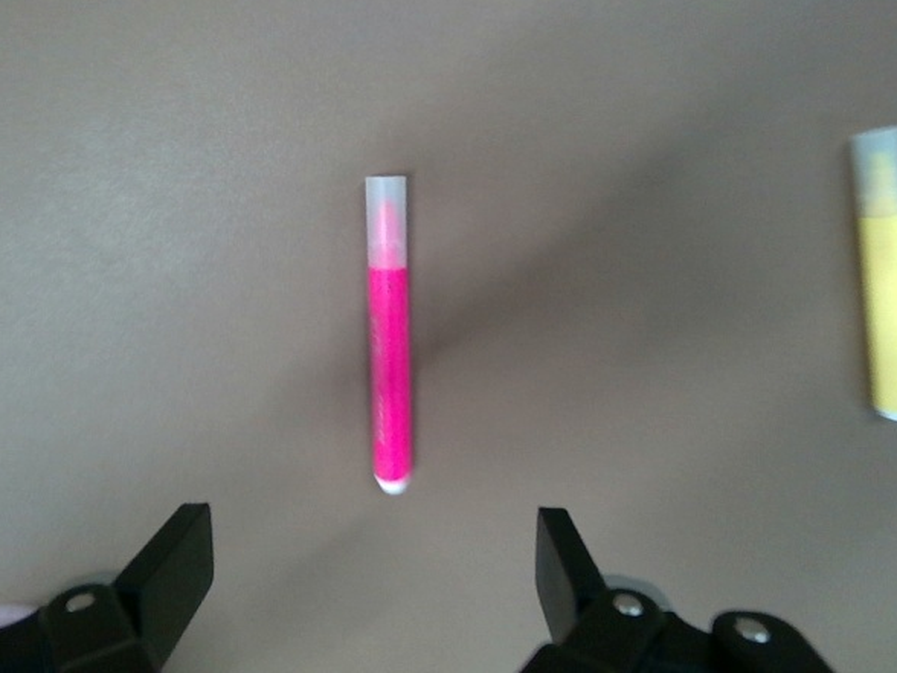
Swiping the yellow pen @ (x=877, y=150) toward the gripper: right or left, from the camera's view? left
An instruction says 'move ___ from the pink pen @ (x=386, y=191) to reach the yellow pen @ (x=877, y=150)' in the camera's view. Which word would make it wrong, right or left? left
